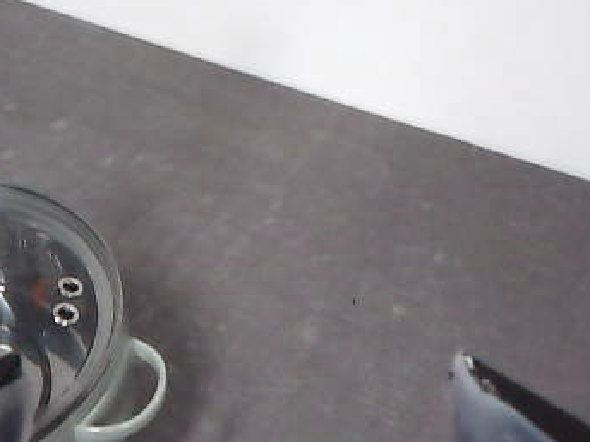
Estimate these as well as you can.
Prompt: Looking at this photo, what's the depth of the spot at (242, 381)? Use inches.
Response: around 24.2 inches

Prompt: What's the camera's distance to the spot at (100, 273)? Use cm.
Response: around 49.6 centimeters

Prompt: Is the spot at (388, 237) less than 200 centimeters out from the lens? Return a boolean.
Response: true

